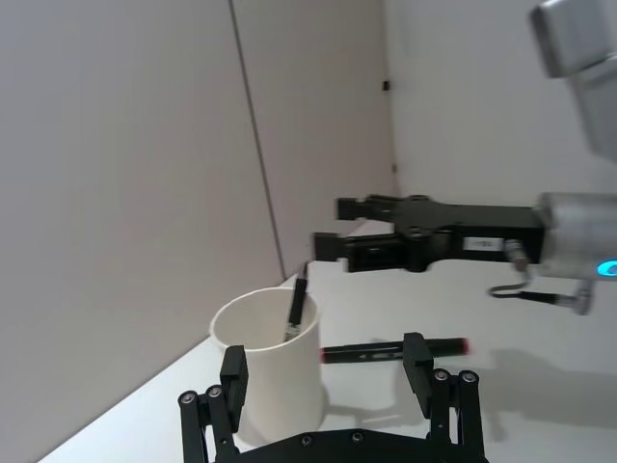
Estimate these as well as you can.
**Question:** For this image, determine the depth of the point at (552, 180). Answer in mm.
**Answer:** 658

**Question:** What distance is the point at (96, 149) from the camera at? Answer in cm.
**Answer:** 34.5

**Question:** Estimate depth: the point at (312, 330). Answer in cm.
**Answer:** 28.2

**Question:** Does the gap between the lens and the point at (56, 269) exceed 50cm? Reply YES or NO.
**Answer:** NO.

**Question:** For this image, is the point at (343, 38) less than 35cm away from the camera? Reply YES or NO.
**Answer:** NO.

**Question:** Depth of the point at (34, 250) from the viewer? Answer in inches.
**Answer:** 12.3

